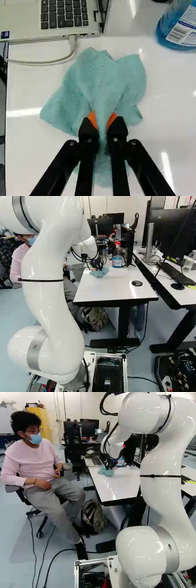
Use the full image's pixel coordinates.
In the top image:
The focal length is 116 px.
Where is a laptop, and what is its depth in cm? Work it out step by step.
Position in the image: (26, 16)
Opposite edges: (0, 8), (98, 8)
Size in pixels = 98 − 0 = 98 px
Physical size ≈ 21.7 cm
Distance from the camera = focal length × physical size / size in pixels = 116 × 21.7 / 98 = 25.7 cm
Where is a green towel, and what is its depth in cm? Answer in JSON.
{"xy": [103, 79], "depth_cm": 15.8}
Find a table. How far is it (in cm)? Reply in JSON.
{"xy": [195, 137], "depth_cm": 21.3}
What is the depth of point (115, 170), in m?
0.094
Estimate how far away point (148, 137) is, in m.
0.212
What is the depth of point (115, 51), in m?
0.249
